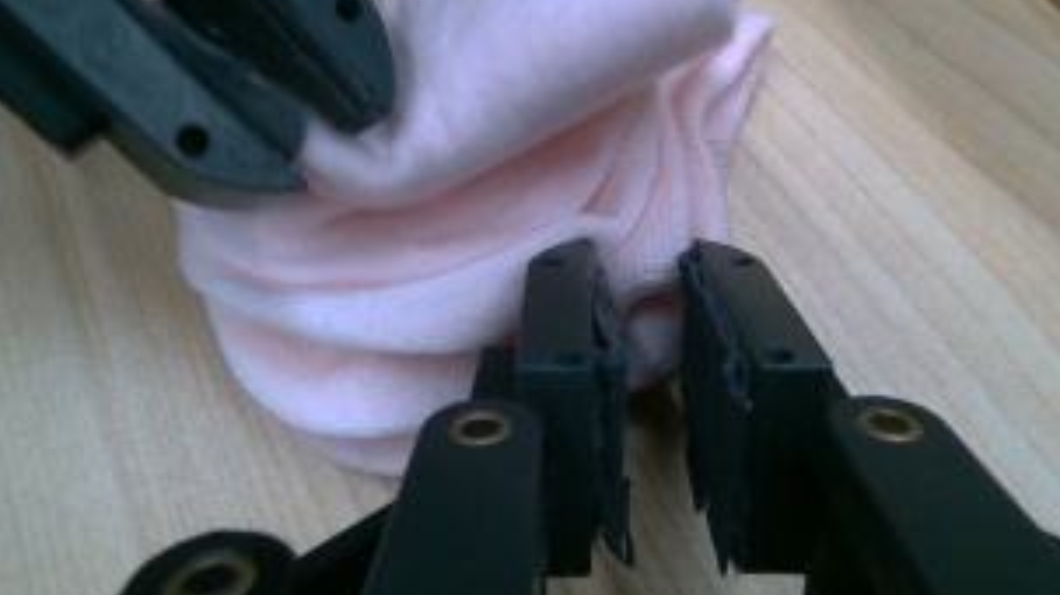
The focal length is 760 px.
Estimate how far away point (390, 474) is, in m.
0.10
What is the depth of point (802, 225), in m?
0.12
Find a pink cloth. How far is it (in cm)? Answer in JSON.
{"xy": [575, 43], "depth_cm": 8.8}
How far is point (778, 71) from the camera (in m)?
0.14
